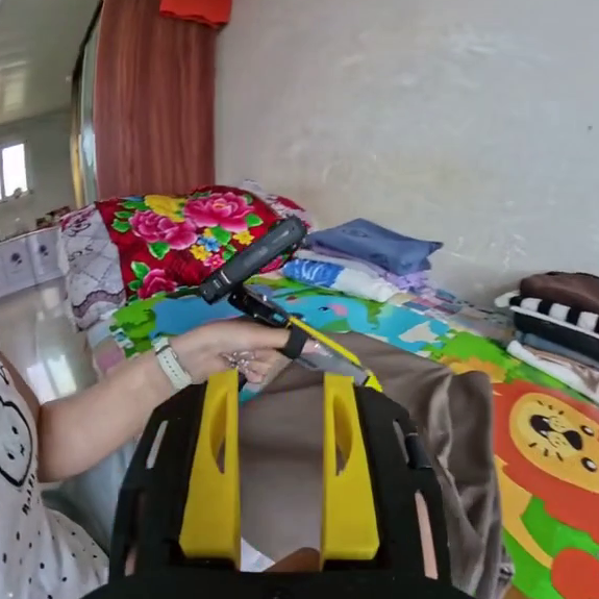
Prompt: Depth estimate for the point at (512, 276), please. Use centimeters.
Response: ~79.4 cm

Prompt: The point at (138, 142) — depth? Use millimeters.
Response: ~1231 mm

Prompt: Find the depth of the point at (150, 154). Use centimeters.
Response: ~129.6 cm

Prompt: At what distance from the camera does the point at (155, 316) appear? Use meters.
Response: ~0.646 m

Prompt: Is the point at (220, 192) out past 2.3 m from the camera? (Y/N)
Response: N

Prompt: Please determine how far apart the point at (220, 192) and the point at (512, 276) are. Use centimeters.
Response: ~108.5 cm

